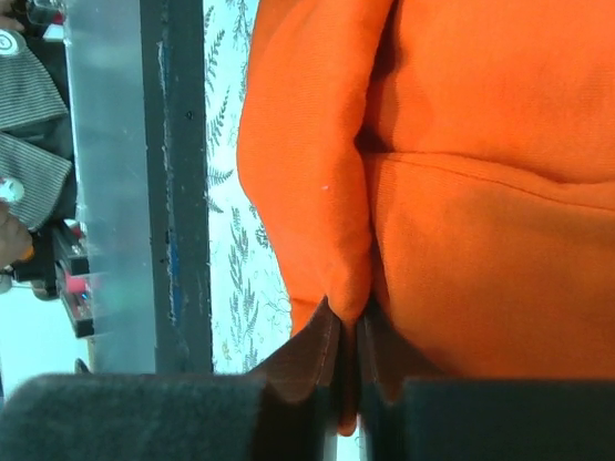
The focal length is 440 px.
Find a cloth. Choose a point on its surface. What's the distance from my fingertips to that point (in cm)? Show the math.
Where the fingertips would meet: at (350, 302), depth ≈ 14.9 cm
Cloth: at (33, 108), depth ≈ 80.7 cm
Forward = object depth - fingertip depth = 80.7 - 14.9 = 65.8 cm
Right of the fingertips ≈ -60.1 cm
Down from the fingertips ≈ -27.9 cm
Distance = √(forward² + right² + down²) = √(65.8² + (-60.1)² + (-27.9)²) = 93.4 cm
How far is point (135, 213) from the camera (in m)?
0.411
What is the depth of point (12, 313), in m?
1.740
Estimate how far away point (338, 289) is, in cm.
11.7
